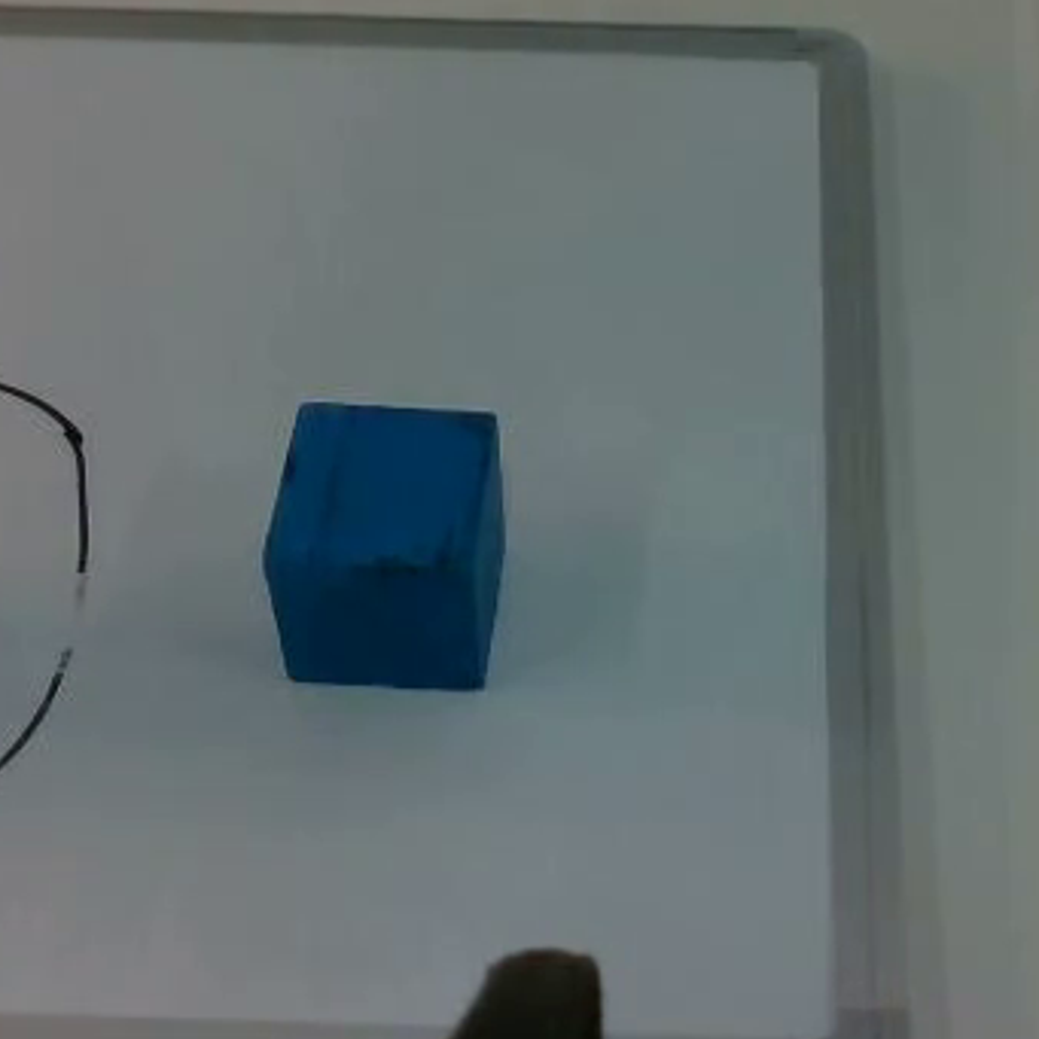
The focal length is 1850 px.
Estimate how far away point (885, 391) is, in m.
0.54
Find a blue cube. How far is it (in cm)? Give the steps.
Location: (388, 546)
Opposite edges: (376, 684), (392, 408)
Span in pixels = sqrt((392 - 376)**2 + (684 - 408)**2) = 276 px
True span ~ 6.9 cm
Depth = focal length * true span / span in pixels = 1850 * 6.9 / 276 = 46.2 cm
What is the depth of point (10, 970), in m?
0.42
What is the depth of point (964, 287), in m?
0.57
